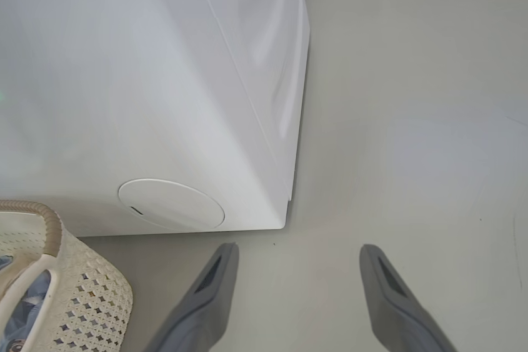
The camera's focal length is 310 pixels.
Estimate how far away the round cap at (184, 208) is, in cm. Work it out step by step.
Actual span ≈ 10.4 cm
Opposite edges: (118, 191), (224, 218)
Span in the image = √((224 - 118)² + (218 - 191)²) = 109 px
Distance from the camera = focal length · actual span / span in the image = 310 · 10.4 / 109 = 29.6 cm
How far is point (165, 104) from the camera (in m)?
0.195
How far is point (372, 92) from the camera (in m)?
0.448
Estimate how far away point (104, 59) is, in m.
0.171
